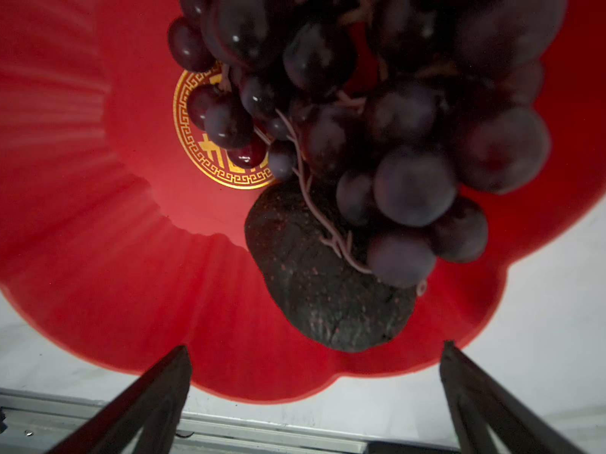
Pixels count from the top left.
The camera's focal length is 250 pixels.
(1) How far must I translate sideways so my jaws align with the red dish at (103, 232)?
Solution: Left 11.3 centimetres
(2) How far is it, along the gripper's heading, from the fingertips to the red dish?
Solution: 5.5 centimetres
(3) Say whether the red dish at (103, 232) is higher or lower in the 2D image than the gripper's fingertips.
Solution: Higher
